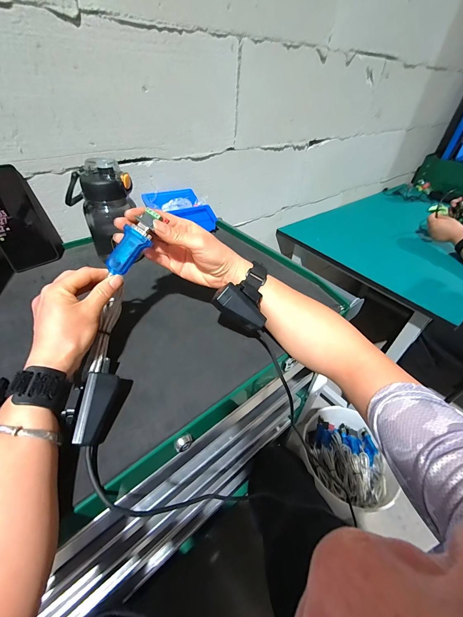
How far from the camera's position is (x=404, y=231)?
1036 mm

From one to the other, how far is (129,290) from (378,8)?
3.398 feet

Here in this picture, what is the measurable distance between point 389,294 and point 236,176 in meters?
0.535

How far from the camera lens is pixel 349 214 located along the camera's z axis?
107.1 centimetres

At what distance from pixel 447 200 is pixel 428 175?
44.3 cm

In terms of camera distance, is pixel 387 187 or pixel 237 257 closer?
pixel 237 257

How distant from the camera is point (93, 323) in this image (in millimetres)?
291

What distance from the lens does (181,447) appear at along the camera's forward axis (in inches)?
11.74

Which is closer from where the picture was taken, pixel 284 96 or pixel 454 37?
pixel 284 96

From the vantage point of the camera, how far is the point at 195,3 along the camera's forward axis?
1.617ft

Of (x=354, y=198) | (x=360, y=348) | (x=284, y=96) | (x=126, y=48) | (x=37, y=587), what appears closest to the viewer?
(x=37, y=587)

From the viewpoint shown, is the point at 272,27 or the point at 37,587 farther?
the point at 272,27

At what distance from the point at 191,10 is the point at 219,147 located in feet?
0.736

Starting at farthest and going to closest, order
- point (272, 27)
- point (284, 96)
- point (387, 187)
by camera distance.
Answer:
point (387, 187)
point (284, 96)
point (272, 27)

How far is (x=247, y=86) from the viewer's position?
0.634 meters

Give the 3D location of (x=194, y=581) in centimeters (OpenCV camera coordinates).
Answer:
(-11.6, 86.0, 81.5)

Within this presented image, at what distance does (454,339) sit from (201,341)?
3.456ft

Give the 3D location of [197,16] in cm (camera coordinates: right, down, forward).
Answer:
(-6.2, -52.9, 50.4)

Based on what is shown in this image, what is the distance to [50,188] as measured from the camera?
0.496 metres

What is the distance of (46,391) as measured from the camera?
23.2cm

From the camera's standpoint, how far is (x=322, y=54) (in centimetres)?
71.8

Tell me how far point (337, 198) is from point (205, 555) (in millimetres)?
1426

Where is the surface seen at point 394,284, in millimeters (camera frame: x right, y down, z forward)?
(474, -68, 773)
